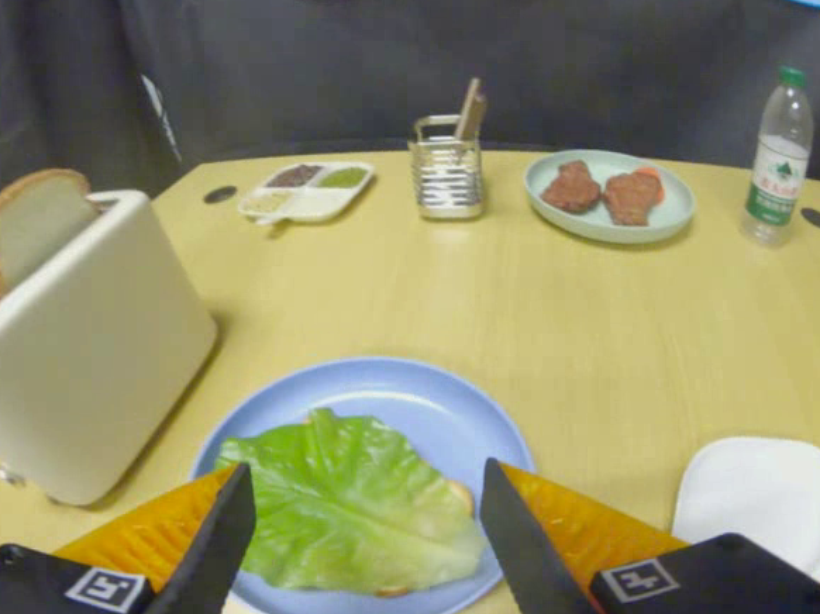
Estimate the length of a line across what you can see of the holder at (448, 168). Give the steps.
True size ≈ 7.9 cm
Edge pixels: (411, 171), (480, 162)
Size in pixels = √((480 − 411)² + (171 − 162)²) = 70 px
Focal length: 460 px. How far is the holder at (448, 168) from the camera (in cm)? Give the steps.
Distance = focal length × true size ÷ size in pixels = 460 × 7.9 ÷ 70 = 51.9 cm
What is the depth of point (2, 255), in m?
0.21
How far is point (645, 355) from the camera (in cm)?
31.9
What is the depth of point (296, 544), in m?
0.22
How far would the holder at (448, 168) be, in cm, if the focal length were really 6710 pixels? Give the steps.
Distance = focal length × true size ÷ size in pixels = 6710 × 7.9 ÷ 70 = 757.3 cm
